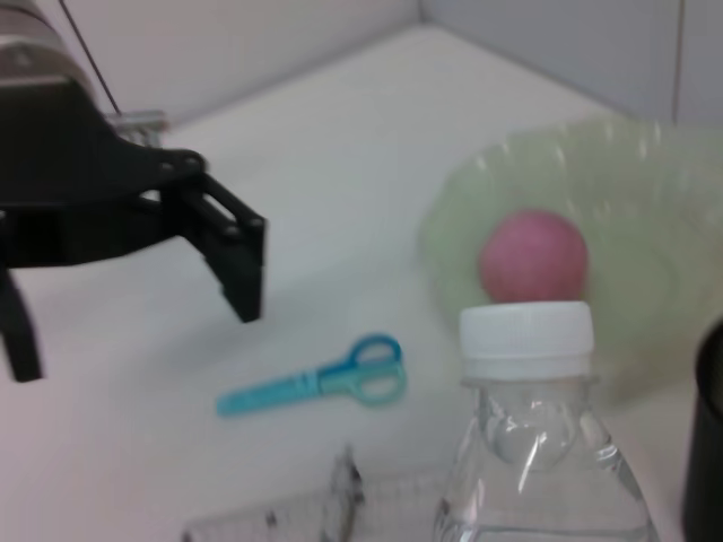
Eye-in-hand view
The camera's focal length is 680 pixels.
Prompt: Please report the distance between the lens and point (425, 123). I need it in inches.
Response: About 25.8 in.

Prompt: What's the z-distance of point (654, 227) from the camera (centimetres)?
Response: About 46.8 cm.

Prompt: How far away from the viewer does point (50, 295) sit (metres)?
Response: About 0.573 m.

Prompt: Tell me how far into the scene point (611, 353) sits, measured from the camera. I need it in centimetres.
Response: About 40.0 cm.

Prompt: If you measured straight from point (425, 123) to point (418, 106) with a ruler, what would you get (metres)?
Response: About 0.037 m.

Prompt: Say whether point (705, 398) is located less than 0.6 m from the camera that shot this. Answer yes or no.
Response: Yes.

